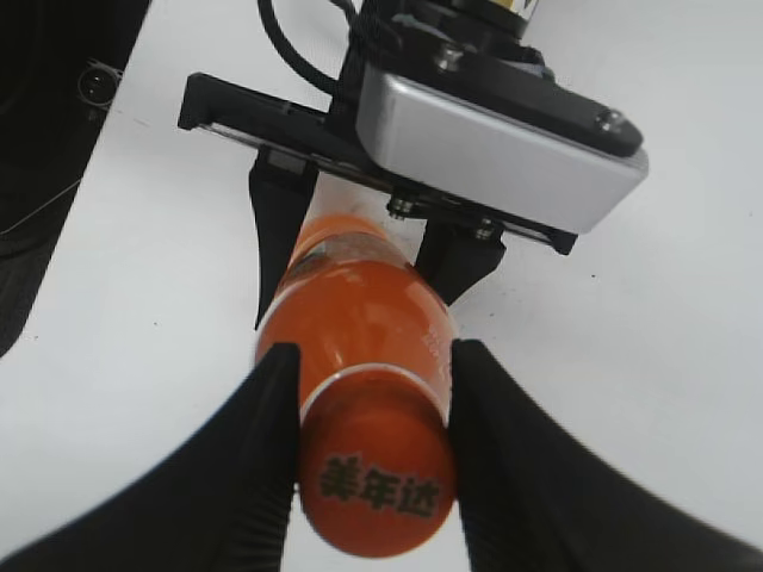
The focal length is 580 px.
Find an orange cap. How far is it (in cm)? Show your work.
Position in the image: (377, 473)
Opposite edges: (301, 461), (452, 461)
Size in pixels = 452 − 301 = 151 px
True size ≈ 2.7 cm
Depth = focal length × true size ÷ size in pixels = 580 × 2.7 ÷ 151 = 10.4 cm
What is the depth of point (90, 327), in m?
0.314
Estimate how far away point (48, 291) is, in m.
0.313
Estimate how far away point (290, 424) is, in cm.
10.4
